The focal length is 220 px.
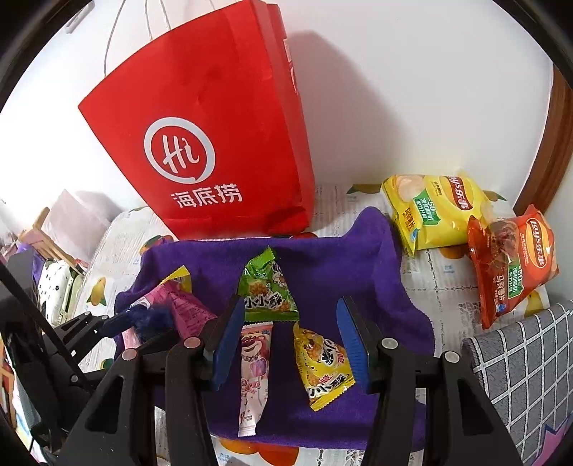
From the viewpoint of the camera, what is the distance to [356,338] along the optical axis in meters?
0.083

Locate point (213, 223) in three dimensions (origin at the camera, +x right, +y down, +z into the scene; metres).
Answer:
(-0.101, -0.027, 0.276)

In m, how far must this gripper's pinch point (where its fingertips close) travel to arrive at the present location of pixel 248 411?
0.098

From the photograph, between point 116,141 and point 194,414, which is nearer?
point 194,414

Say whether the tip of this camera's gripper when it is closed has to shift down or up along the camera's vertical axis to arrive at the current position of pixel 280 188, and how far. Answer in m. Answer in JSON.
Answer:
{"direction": "up", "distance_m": 0.094}

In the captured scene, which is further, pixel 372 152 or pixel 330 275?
pixel 372 152

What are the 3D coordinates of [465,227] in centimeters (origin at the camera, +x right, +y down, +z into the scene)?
(21.6, -2.1, 20.8)

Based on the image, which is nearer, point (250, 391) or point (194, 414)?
point (194, 414)

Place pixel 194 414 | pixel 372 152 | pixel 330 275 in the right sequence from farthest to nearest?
1. pixel 372 152
2. pixel 330 275
3. pixel 194 414

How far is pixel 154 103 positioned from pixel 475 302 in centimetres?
39.1

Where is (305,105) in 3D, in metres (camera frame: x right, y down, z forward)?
(0.019, -0.180, 0.247)

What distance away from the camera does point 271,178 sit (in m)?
0.210

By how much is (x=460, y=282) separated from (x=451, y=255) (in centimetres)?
4.0

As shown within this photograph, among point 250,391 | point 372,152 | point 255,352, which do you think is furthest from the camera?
point 372,152

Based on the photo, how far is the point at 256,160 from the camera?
191 millimetres

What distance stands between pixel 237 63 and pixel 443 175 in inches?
13.53

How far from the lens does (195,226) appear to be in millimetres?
289

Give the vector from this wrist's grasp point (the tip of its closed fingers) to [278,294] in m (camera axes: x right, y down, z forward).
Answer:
(-0.013, 0.014, 0.086)

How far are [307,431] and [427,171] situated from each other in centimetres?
38.2

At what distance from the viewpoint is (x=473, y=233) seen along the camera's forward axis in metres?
0.190

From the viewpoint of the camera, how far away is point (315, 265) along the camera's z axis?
0.808ft

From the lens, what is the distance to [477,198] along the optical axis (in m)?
0.216

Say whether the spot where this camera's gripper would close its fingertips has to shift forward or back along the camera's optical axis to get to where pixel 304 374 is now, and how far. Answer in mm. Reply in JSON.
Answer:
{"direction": "forward", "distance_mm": 33}

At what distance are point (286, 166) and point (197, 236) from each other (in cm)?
18.7

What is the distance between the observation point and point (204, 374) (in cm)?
6.4

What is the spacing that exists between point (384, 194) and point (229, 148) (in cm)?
20.5

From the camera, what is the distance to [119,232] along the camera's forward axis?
1.284 ft
